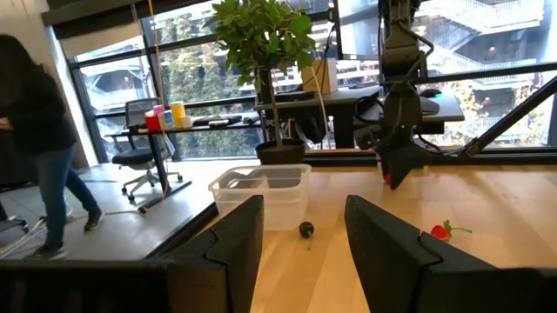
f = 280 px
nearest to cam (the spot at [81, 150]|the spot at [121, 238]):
spot at [121, 238]
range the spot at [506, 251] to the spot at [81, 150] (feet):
15.6
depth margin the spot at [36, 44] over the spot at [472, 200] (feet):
9.9
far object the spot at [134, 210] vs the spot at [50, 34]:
spot at [50, 34]
